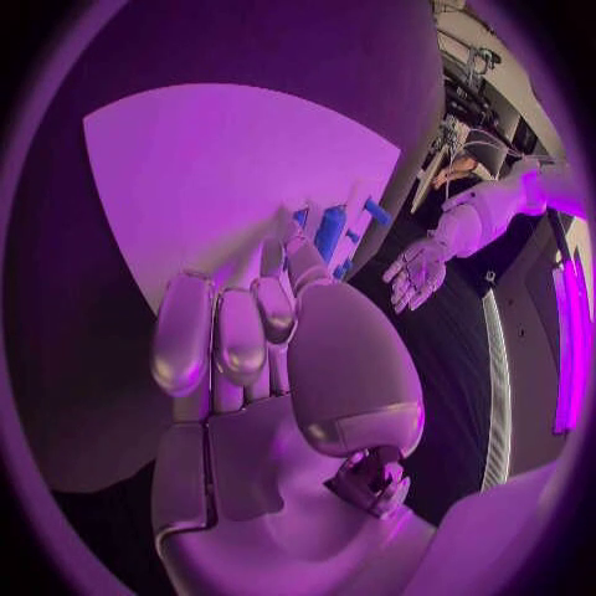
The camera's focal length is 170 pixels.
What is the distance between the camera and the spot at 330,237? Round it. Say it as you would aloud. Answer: six inches
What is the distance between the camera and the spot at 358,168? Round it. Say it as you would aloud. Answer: seven inches
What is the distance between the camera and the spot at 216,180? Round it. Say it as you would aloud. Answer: three inches
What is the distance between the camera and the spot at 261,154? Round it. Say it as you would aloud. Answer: four inches
